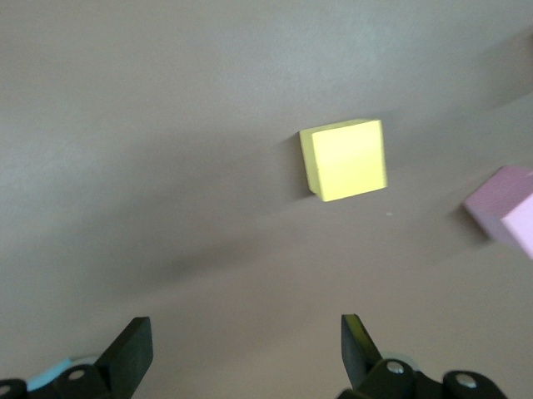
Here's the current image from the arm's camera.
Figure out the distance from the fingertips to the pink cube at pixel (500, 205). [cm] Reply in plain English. The straight-line distance between the gripper tips and the pink cube at pixel (500, 205) is 29.4 cm.
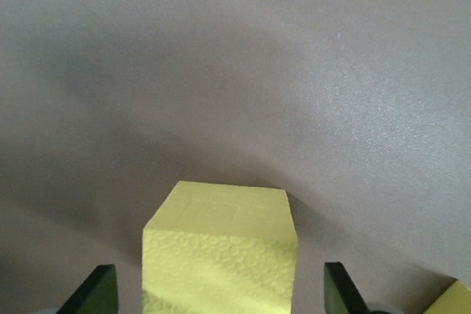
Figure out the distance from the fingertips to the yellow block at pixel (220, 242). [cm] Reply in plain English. The straight-line distance between the gripper tips and the yellow block at pixel (220, 242) is 3.7 cm.
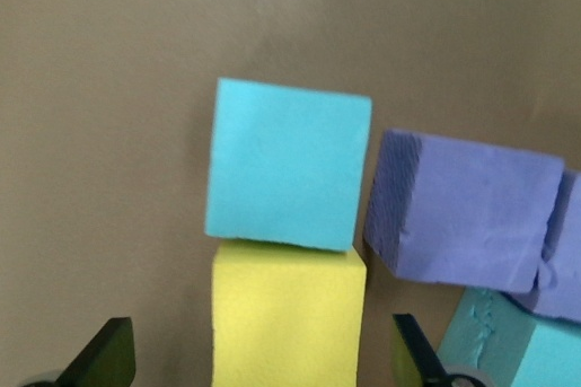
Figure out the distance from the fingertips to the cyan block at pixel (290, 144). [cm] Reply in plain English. The straight-line distance between the gripper tips and the cyan block at pixel (290, 144) is 6.7 cm.
